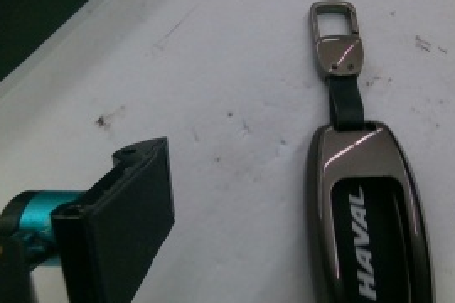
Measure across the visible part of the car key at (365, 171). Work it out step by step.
Physical size ≈ 3.6 cm
Endpoints: (306, 179), (408, 167)
Size in the image = sqrt((408 - 306)^2 + (179 - 167)^2) = 103 px
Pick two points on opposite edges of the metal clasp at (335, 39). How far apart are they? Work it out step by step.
Physical size ≈ 1.9 cm
Endpoints: (315, 43), (357, 35)
Size in the image = sqrt((357 - 315)^2 + (43 - 35)^2) = 43 px
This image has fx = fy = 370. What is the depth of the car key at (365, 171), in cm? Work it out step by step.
Distance from the camera = focal length * physical size / size in the image = 370 * 3.6 / 103 = 12.9 cm
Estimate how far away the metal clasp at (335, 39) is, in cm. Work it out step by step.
Distance from the camera = focal length * physical size / size in the image = 370 * 1.9 / 43 = 16.3 cm
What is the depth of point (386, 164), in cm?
13.0
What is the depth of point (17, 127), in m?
0.148
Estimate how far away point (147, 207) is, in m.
0.085
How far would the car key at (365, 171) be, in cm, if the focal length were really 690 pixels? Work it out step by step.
Distance from the camera = focal length * physical size / size in the image = 690 * 3.6 / 103 = 24.1 cm
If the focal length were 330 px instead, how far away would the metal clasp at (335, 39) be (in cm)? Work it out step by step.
Distance from the camera = focal length * physical size / size in the image = 330 * 1.9 / 43 = 14.6 cm
